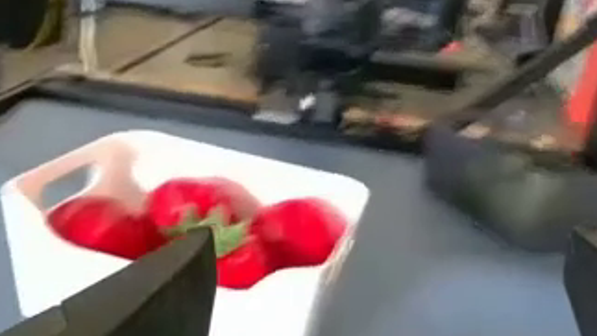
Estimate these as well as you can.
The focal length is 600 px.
Based on this wrist cam shot, is the red tomato @ (300, 226) left of where the TCP is now?
Answer:
Yes.
How far does the hand need to go straight ahead to be even with the red tomato @ (300, 226) (cm)?
Answer:
Something like 24.9 cm.
